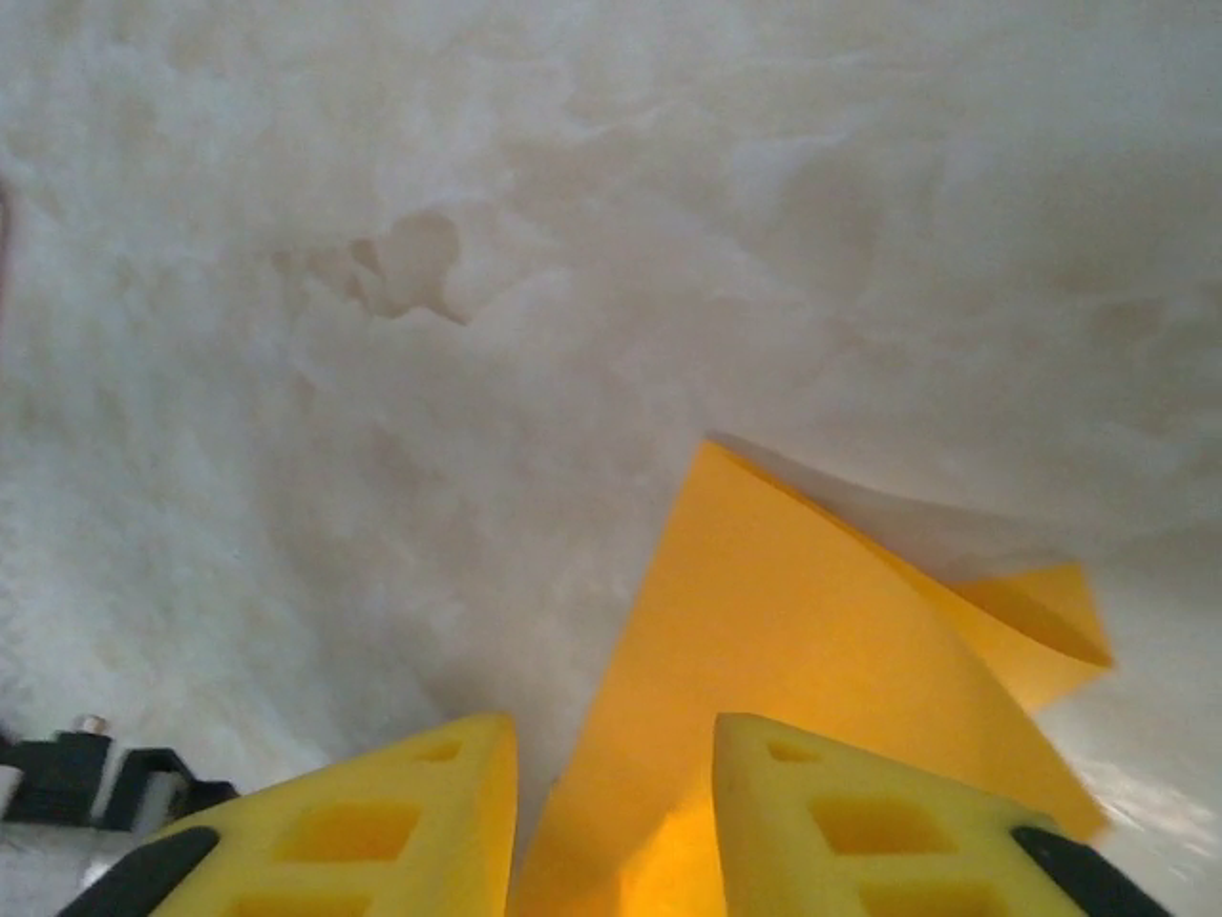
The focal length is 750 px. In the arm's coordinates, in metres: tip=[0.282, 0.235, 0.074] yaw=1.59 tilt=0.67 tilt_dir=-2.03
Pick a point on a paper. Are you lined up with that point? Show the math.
Paper: at (802, 631)
Spot straight below the gripper: (802, 605)
Offset right in the picture ≈ 0.000 m
Offset up in the picture ≈ -0.005 m
Picture right, in the arm's axes = (cos(yaw), sin(yaw)) = (cos(1.59), sin(1.59)) = (-0.019, 1.000)
Picture up, in the arm's axes = (-sin(yaw), cos(yaw)) = (-1.000, -0.019)
Move = offset right × picture right + offset up × picture up = 0.000 × (-0.019, 1.000) + (-0.005) × (-1.000, -0.019) = (0.005, 0.000) m
Goal = tip + move = (0.282, 0.235) + (0.005, 0.000) = (0.287, 0.235) m
Length of the move = √(0.005² + 0.000²) = 0.005 m
Lined up (within 0.02 m)? 0.005 < 0.02, so yes
